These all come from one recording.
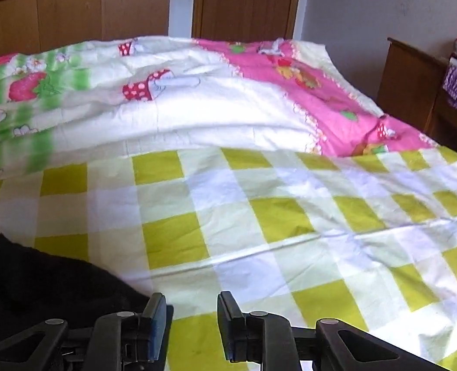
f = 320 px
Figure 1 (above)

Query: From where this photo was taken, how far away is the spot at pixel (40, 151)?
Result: 36.3 centimeters
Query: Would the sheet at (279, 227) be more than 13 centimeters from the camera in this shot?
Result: Yes
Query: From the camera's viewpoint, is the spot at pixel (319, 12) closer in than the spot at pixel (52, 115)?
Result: No
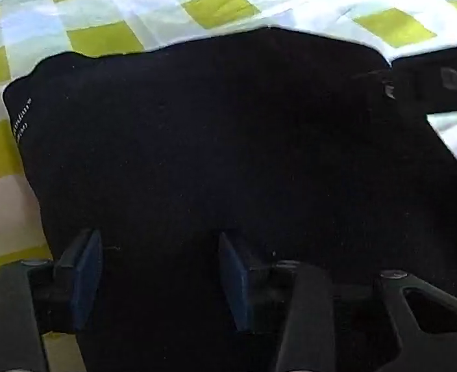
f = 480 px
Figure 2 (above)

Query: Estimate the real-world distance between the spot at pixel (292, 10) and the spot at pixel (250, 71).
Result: 18.3 centimeters
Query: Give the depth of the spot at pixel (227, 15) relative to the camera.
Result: 39.3 centimeters
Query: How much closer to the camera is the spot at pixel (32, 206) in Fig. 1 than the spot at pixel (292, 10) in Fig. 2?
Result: 9.7 centimeters
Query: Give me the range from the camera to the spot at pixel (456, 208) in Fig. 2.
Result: 17.4 centimeters
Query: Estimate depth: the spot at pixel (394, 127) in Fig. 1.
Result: 54.3 centimeters
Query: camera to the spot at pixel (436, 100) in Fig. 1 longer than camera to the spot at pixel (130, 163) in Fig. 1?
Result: Yes
